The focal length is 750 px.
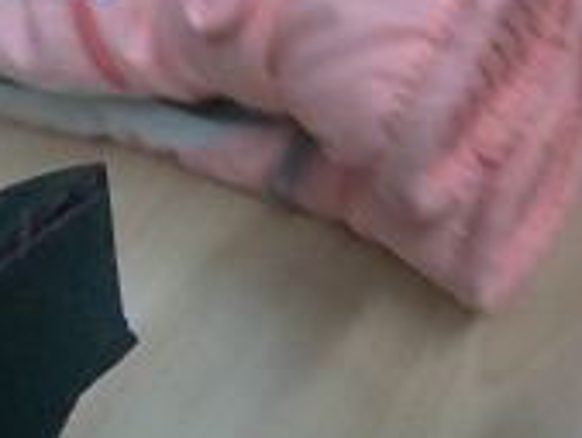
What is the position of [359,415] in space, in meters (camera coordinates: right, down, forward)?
(0.017, 0.046, 0.178)

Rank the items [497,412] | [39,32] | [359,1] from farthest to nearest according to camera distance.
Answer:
[39,32]
[497,412]
[359,1]

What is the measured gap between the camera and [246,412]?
0.183 m

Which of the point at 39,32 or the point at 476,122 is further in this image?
the point at 39,32

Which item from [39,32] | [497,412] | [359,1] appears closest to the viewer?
[359,1]

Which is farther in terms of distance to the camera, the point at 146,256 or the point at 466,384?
the point at 146,256

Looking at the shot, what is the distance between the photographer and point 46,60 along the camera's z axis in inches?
7.74

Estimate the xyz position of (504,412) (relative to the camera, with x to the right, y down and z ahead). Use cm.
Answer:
(5.0, 4.5, 17.3)

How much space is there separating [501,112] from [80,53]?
0.106 meters

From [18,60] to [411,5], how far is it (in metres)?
0.112

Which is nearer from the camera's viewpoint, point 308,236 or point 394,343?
point 394,343

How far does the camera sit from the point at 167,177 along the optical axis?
0.743 ft

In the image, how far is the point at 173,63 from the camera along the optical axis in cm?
18.0

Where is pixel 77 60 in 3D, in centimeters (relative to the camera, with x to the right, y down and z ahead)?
(-5.3, -4.0, 19.3)

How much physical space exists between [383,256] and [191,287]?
5.2cm

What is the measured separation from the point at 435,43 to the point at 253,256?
0.090 meters

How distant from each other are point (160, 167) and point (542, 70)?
122 millimetres

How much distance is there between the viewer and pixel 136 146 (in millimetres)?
229

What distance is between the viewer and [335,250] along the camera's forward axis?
0.204 metres

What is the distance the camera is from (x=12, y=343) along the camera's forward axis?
73 mm

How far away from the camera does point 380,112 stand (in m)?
0.140

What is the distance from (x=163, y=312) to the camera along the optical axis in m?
0.202

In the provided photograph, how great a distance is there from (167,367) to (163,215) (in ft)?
0.152
